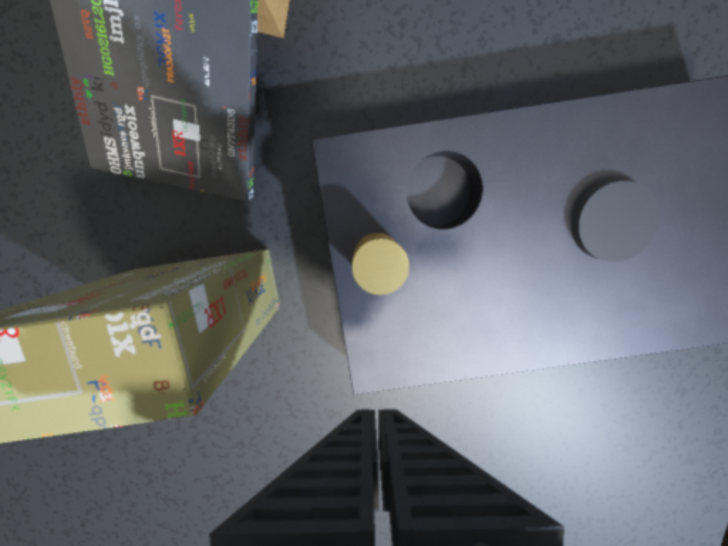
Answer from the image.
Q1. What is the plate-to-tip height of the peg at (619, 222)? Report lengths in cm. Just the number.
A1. 0.7

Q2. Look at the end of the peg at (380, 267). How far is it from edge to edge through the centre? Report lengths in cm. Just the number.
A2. 2.3

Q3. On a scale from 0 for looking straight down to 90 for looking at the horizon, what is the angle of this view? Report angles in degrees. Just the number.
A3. 11

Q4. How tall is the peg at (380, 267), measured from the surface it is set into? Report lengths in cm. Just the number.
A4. 2.8

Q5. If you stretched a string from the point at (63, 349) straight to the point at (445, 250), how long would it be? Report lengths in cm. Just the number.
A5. 14.5

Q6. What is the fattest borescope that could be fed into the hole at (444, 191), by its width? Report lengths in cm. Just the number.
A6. 3.5

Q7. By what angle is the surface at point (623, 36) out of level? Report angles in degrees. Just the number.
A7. 0

